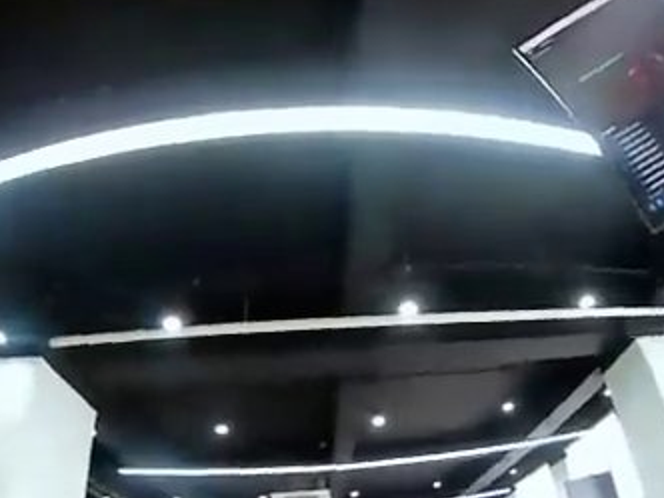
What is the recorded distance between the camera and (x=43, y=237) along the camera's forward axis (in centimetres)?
251.0

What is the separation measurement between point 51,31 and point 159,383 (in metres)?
3.169

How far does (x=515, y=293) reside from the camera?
327.8 centimetres

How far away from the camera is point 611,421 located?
483.8 centimetres

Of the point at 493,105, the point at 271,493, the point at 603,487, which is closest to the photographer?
the point at 493,105

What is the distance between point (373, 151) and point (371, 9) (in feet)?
2.795

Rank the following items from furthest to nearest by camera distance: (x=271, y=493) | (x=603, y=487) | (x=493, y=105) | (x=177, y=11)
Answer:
(x=271, y=493)
(x=603, y=487)
(x=493, y=105)
(x=177, y=11)

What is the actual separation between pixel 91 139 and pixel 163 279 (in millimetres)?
1558

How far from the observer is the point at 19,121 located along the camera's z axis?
188.6 centimetres

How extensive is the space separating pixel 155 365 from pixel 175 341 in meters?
0.416

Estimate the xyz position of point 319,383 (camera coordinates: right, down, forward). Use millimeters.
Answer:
(-120, 1277, 3885)

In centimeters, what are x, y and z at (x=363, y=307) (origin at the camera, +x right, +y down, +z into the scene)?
(24.4, 45.3, 328.5)

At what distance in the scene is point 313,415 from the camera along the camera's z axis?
4289 millimetres

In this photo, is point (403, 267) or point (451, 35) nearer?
point (451, 35)

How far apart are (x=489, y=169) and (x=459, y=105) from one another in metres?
0.532

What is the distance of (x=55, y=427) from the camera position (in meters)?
2.553

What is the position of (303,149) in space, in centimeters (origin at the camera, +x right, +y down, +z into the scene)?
(-15.8, -57.4, 235.7)

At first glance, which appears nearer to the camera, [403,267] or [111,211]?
[111,211]

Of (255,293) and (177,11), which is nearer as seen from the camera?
(177,11)

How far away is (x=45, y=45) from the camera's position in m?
1.630

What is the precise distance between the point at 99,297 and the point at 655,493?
17.047 ft

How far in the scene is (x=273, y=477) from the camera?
4.594m

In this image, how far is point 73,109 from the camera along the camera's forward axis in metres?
1.929
